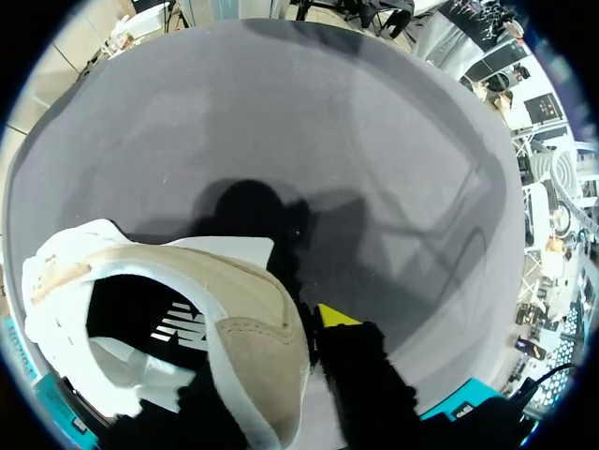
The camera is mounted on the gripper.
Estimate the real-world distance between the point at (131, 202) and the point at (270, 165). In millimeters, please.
roughly 126 millimeters
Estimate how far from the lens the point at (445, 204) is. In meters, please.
Looks like 0.177 meters.
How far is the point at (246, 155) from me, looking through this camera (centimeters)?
14.1 centimeters, roughly.
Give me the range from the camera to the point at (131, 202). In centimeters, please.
I'd estimate 12.4 centimeters.
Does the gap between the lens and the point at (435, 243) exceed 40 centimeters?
nope
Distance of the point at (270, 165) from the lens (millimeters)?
About 145 millimeters from the camera.
